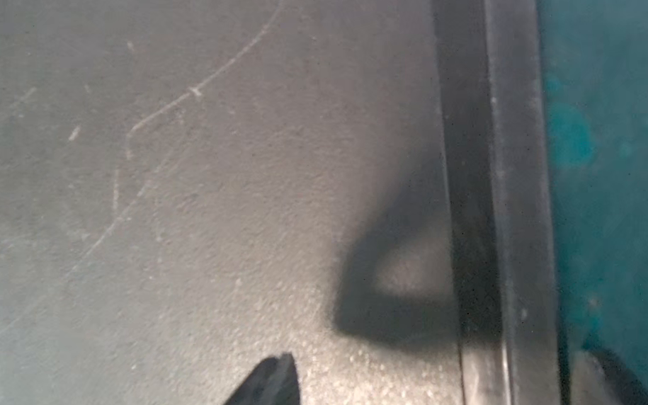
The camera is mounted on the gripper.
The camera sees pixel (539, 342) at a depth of 3.6 inches.
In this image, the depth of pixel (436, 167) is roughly 3.7 inches.
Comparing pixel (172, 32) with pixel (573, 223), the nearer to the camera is pixel (573, 223).
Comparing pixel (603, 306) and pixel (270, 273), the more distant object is pixel (270, 273).
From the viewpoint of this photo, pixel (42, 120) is 5.1 inches away.
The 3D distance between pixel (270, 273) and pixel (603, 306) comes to 2.8 inches.
